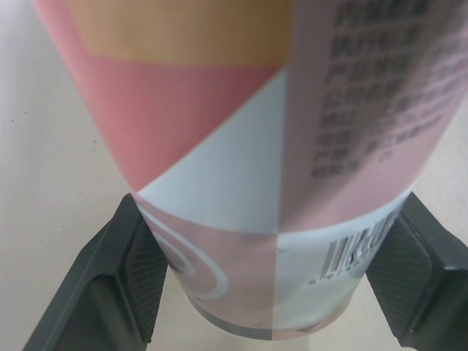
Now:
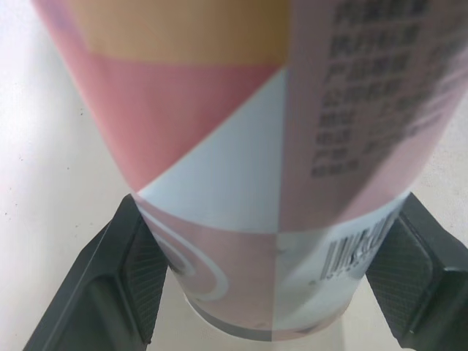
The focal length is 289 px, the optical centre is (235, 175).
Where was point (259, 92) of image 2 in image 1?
moved
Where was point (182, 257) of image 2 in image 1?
on the gripper
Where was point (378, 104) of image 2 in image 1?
on the gripper
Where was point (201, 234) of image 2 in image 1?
moved
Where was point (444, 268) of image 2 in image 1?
on the gripper
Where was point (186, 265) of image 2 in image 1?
on the gripper
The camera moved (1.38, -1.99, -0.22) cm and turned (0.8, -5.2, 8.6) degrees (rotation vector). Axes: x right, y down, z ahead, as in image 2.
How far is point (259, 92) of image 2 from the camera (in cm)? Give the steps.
In image 1: it moved, so can't triangulate
Depth ≈ 3.9 cm
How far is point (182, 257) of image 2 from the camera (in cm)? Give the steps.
In image 1: it moves with the camera, so can't triangulate
Depth ≈ 6.0 cm
